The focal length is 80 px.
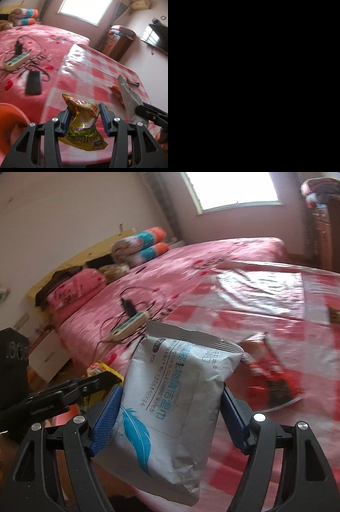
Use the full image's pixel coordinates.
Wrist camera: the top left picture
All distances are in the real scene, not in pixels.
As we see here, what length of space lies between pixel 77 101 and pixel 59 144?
9.7cm

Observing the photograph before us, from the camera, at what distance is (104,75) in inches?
13.42

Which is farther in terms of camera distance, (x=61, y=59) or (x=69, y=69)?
(x=61, y=59)

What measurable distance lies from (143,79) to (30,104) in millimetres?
1232

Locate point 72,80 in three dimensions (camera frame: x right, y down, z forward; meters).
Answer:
(-0.034, -0.013, 0.242)

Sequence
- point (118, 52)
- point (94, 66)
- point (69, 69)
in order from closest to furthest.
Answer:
point (69, 69), point (94, 66), point (118, 52)

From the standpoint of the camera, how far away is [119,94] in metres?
0.25

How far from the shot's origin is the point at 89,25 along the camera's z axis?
2.04 meters

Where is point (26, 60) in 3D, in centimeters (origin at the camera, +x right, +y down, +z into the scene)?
(-32.5, -13.3, 35.0)

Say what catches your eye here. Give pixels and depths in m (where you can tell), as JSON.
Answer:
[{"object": "crumpled yellow snack bag", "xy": [83, 124], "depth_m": 0.087}, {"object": "black phone", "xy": [34, 82], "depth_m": 0.273}, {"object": "dark wrapper", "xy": [132, 82], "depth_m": 0.420}, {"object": "red-and-white checked cloth", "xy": [87, 80], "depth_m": 0.271}, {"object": "power strip", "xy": [16, 60]}]

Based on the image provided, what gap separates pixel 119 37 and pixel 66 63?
1.59 m

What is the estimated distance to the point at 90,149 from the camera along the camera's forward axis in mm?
78

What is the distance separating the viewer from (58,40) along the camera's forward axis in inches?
28.00

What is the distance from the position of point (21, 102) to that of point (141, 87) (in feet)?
2.27

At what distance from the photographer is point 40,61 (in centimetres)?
39.8

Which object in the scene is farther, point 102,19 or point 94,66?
point 102,19

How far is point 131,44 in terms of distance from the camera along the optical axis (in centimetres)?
135.0

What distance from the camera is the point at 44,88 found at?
0.28m
